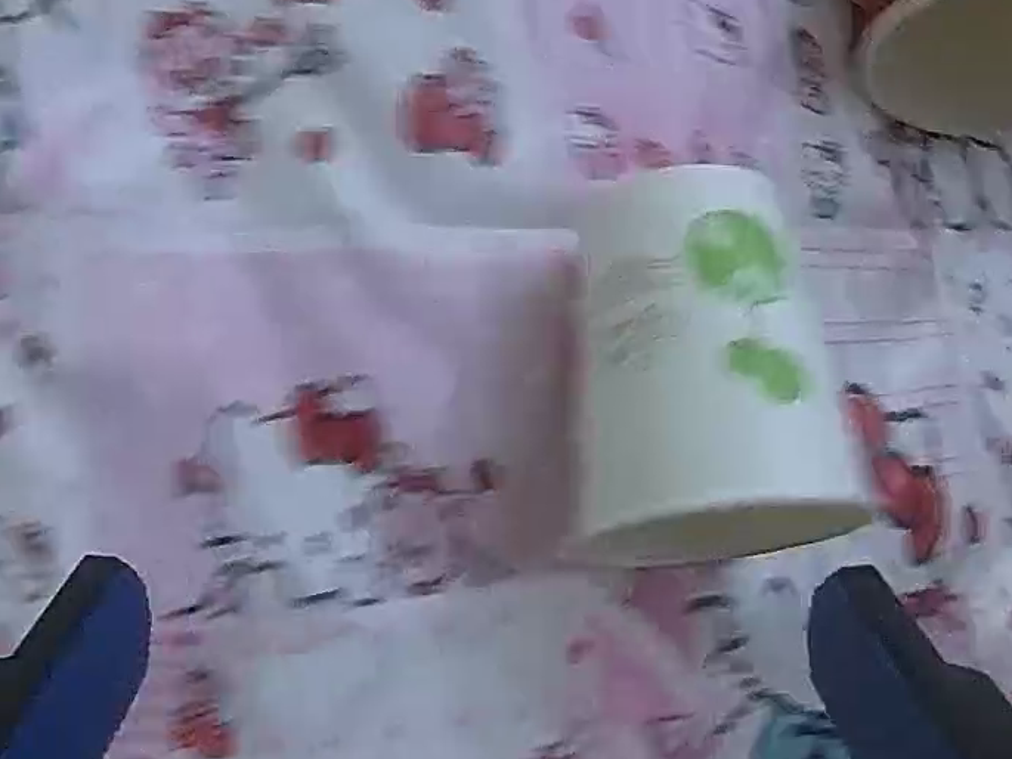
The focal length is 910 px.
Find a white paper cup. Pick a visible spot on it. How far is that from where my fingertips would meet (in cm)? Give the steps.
Where the fingertips would meet: pixel (474, 562), depth ≈ 13.1 cm
White paper cup: pixel (711, 440), depth ≈ 16.8 cm
Ahead = object depth − fingertip depth = 16.8 − 13.1 = 3.7 cm
Right of the fingertips ≈ 4.5 cm
Down from the fingertips ≈ -1.3 cm
Total distance = √(ahead² + right² + down²) = √(3.7² + 4.5² + (-1.3)²) = 6.0 cm
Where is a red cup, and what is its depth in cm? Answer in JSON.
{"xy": [983, 34], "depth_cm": 23.0}
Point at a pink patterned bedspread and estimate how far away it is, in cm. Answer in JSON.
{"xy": [104, 21], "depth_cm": 20.3}
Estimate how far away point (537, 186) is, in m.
0.234
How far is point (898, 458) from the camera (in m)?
0.251
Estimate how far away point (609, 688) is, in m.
0.209
